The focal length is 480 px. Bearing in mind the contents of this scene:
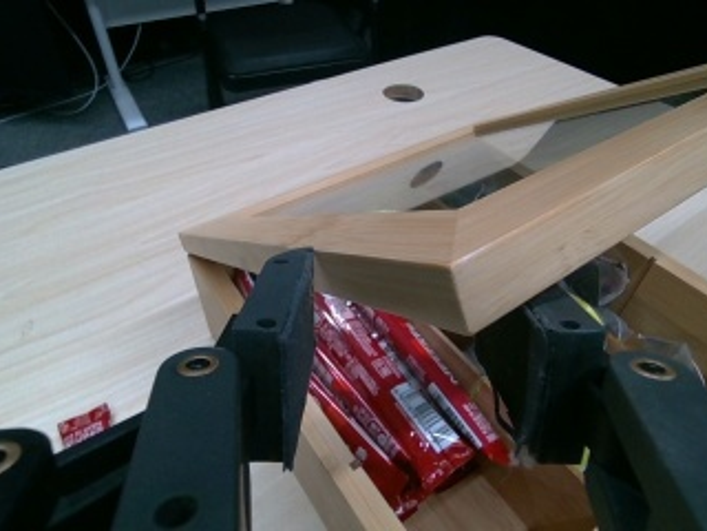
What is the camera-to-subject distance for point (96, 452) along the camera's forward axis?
6.1cm

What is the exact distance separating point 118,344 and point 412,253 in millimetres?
286

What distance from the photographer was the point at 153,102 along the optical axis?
194.4 cm

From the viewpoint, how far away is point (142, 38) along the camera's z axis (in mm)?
2125

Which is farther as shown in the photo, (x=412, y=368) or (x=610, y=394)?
(x=412, y=368)

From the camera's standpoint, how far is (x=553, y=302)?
0.081 meters

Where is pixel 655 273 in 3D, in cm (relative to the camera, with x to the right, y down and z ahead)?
(17.3, 0.5, 27.2)

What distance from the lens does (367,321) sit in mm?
242

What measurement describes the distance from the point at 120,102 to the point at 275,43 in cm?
94.2

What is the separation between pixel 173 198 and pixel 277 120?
163 mm

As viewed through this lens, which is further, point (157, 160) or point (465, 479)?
point (157, 160)

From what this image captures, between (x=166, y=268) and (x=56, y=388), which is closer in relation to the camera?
(x=56, y=388)

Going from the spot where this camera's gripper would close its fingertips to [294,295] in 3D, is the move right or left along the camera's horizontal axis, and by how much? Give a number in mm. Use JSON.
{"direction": "left", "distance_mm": 21}

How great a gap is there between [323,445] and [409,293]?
125 millimetres

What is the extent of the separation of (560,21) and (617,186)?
1.285 metres

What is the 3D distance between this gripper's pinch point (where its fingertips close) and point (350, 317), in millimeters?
131

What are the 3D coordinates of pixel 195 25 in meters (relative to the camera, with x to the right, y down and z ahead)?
(-0.743, -1.129, 2.254)

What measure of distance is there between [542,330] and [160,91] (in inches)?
87.94

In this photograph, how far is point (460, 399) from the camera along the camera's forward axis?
211 mm

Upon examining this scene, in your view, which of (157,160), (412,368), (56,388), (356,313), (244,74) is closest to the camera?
(412,368)

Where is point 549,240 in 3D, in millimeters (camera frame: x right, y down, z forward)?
(34, -4, 82)

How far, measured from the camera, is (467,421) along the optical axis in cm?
20.5

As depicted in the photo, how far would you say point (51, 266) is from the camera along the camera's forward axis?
1.185ft

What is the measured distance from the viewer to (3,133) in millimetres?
1733

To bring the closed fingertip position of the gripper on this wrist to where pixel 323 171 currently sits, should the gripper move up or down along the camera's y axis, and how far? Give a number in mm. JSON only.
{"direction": "up", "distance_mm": 98}

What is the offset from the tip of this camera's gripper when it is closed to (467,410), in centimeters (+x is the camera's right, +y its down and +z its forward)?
(3.9, 5.6, 9.5)

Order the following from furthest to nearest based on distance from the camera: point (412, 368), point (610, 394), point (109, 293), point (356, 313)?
point (109, 293) → point (356, 313) → point (412, 368) → point (610, 394)
